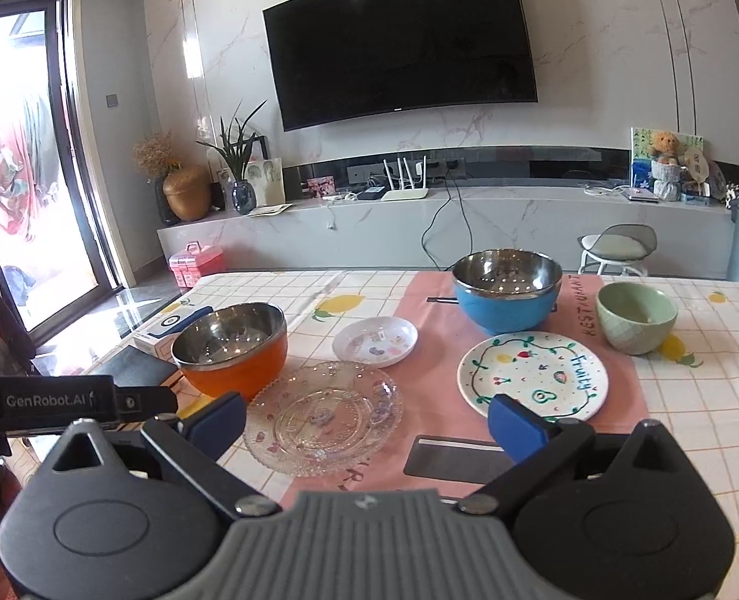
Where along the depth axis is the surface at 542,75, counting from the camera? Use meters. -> 1.25
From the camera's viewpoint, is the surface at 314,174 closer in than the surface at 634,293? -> no
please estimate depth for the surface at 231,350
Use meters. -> 0.39
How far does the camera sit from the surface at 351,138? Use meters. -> 1.70
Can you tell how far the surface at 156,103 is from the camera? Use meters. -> 1.99
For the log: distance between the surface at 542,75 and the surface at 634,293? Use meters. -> 1.36
